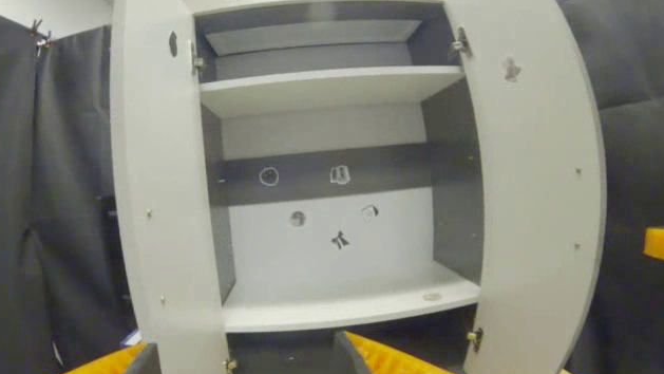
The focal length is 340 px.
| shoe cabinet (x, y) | <329, 90> |
